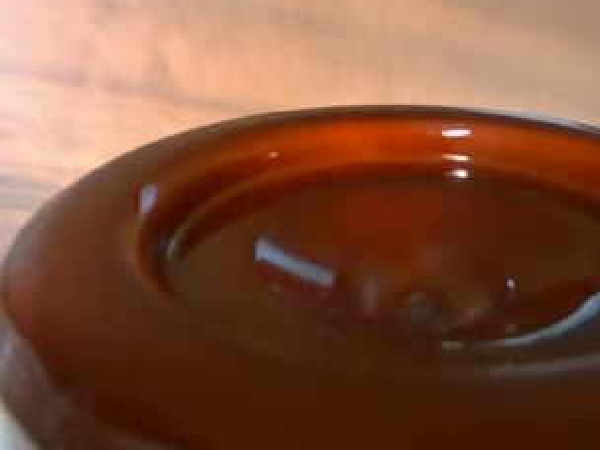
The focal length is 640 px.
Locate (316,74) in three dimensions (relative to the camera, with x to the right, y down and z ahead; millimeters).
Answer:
(11, -91, 386)

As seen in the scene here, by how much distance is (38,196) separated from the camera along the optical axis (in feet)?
1.171

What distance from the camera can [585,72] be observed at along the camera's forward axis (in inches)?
16.93

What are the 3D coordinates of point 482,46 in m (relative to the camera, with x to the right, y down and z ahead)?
(0.122, -0.119, 0.410)

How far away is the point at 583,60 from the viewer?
0.429 meters

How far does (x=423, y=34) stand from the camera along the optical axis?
1.311 ft

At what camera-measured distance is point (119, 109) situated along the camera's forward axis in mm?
363

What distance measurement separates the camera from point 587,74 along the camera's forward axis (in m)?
0.431

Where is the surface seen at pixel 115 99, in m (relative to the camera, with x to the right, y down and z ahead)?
(-0.097, -0.068, 0.362)

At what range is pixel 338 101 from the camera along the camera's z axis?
0.390 meters

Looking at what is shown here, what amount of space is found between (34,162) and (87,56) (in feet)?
0.203

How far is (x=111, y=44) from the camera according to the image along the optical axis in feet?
1.179

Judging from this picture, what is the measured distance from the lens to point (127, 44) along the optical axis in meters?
0.361
